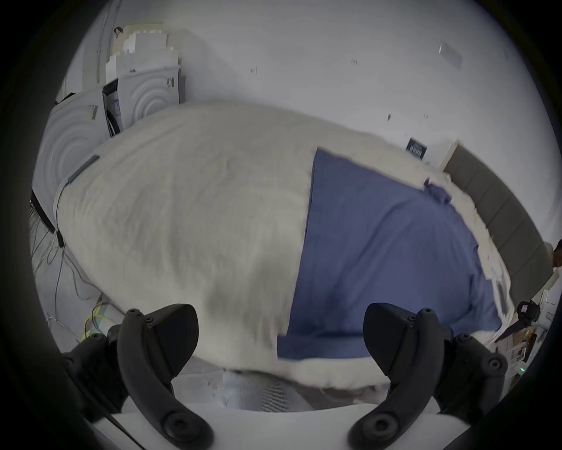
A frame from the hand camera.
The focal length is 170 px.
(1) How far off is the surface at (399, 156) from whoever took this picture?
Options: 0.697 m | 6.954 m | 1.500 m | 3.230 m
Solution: 0.697 m
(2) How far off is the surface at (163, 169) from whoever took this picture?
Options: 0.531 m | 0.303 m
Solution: 0.303 m
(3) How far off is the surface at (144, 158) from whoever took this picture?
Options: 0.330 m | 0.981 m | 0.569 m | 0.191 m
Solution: 0.330 m
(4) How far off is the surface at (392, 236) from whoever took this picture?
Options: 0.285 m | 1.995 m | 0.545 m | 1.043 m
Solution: 0.285 m
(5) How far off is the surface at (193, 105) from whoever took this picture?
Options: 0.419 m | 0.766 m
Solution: 0.766 m
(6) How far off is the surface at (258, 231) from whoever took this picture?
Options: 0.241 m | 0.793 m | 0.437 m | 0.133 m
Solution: 0.241 m
